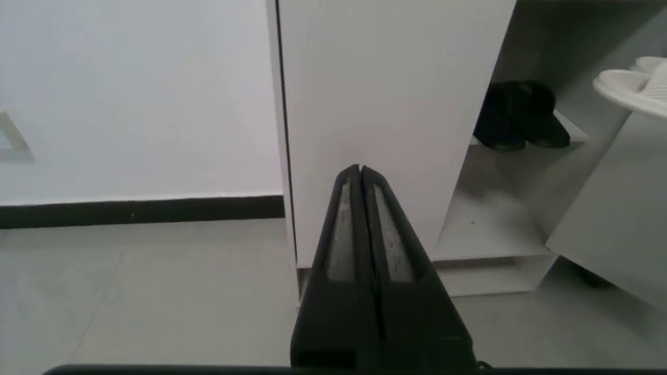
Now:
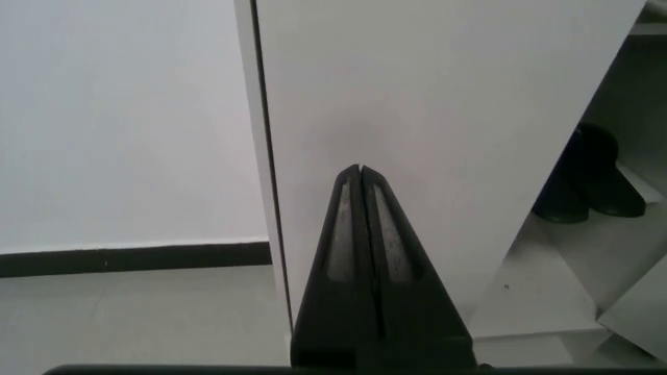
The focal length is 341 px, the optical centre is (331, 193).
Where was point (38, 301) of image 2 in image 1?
[74, 246]
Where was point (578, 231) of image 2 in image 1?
[532, 176]
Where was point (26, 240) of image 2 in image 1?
[65, 192]
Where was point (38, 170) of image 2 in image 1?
[80, 127]
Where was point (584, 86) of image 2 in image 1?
[496, 29]
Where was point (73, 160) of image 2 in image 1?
[111, 118]
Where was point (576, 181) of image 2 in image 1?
[519, 123]
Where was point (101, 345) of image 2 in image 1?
[132, 279]
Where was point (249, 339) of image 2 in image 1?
[258, 273]
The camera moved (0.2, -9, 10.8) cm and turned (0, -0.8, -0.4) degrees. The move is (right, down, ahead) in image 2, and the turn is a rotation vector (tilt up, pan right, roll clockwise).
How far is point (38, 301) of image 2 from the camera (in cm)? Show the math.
Match in image 1: (74, 246)
Lens distortion: small
With the camera's turn undone = (74, 246) rotated by (0, 0.8, 0.4) degrees = (81, 244)
Parallax in y = 244 - 301 = -57 px
Pixels from centre = 244 - 193 = 51 px
Depth = (focal length · move down - pixels from centre · move ahead) / parallax = (341 · (-9) - 51 · 10.8) / (-57) = (-3069 - 550.8) / (-57) = -3619.8 / (-57) = 63.5 cm
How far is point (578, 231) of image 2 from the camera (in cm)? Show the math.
Match in image 1: (532, 176)
Lens distortion: small
With the camera's turn undone = (532, 176) rotated by (0, 0.8, 0.4) degrees = (539, 177)
Parallax in y = 177 - 231 = -54 px
Pixels from centre = 177 - 193 = -16 px
Depth = (focal length · move down - pixels from centre · move ahead) / parallax = (341 · (-9) - (-16) · 10.8) / (-54) = (-3069 - (-172.8)) / (-54) = -2896.2 / (-54) = 53.6 cm
